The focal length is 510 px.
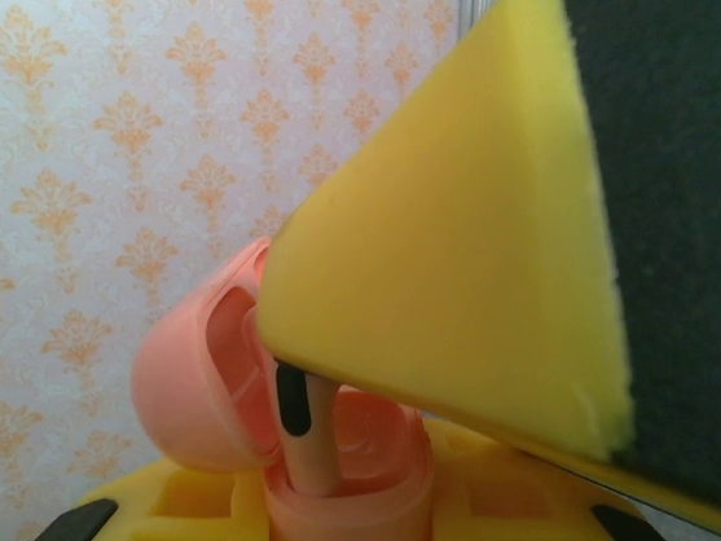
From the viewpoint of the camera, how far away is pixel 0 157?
1.246ft

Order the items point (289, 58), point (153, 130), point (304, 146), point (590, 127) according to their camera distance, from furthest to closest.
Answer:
point (304, 146)
point (289, 58)
point (153, 130)
point (590, 127)

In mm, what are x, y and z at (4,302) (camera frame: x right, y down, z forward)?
(-290, 26, 404)

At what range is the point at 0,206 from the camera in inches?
15.26

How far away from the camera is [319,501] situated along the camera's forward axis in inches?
2.34

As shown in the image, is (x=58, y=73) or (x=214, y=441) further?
(x=58, y=73)

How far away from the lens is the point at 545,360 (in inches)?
1.12

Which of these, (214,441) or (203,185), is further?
(203,185)

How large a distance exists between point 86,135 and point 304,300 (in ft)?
1.472

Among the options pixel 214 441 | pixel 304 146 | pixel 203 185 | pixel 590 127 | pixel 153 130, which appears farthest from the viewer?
pixel 304 146

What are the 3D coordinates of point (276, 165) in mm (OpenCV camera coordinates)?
(-93, -116, 557)

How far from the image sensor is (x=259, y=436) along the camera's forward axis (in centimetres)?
6.1

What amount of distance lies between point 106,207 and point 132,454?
25.3 cm

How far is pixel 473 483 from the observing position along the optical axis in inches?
2.70

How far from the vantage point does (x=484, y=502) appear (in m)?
0.069

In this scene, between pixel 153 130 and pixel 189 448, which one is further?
pixel 153 130

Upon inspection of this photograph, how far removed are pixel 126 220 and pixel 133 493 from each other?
439 millimetres

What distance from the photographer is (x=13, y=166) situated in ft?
1.270

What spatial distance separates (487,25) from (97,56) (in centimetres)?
46.4

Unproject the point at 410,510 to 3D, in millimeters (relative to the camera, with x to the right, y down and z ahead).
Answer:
(6, 28, 59)

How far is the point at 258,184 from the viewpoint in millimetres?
546

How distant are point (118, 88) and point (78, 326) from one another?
213 millimetres

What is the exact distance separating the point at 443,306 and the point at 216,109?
0.508 metres
